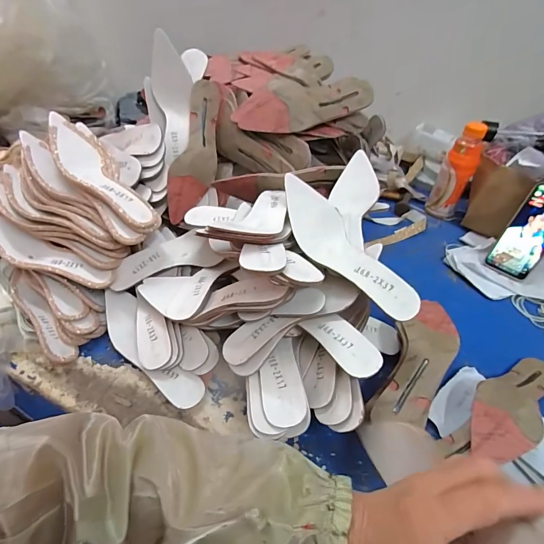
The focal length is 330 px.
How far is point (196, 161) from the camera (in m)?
0.530
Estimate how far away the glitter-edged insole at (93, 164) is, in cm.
51.1
